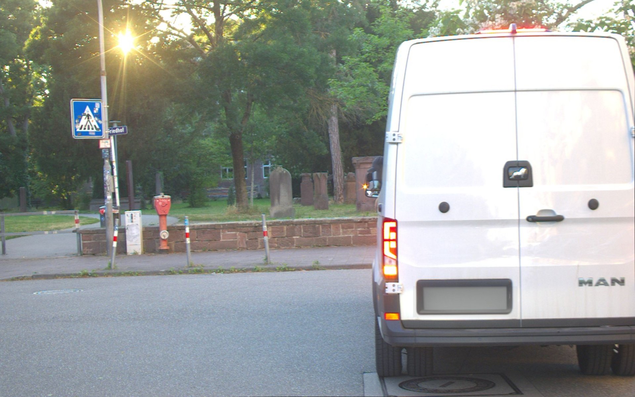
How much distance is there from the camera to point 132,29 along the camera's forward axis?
40.7 metres

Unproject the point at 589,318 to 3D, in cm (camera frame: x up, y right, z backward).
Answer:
(-83, 184, -763)

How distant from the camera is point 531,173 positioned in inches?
301

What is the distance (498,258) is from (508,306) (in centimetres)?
33

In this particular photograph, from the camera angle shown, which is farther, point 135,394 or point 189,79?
point 189,79

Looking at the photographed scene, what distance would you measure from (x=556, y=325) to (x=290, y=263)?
14104mm

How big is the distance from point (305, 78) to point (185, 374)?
3081 cm

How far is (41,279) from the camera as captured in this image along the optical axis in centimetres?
2137

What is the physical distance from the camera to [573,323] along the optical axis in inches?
302

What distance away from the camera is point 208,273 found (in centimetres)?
2105

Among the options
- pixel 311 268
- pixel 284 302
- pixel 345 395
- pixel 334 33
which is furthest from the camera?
pixel 334 33

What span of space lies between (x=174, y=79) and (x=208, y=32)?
402 inches

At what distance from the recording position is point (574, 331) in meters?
7.63

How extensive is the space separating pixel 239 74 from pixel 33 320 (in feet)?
85.1

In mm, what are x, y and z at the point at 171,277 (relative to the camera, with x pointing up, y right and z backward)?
(-1468, -2584, -20312)

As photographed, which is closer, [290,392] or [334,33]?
[290,392]

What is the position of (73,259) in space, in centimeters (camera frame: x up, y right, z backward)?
(-138, -521, -2437)

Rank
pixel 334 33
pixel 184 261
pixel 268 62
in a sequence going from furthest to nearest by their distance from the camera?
pixel 334 33 > pixel 268 62 > pixel 184 261

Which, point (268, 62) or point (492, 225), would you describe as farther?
point (268, 62)

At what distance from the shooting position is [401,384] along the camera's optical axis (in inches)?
325

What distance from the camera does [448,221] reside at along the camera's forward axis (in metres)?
7.71

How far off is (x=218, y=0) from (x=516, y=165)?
112 ft

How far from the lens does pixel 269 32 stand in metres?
40.7
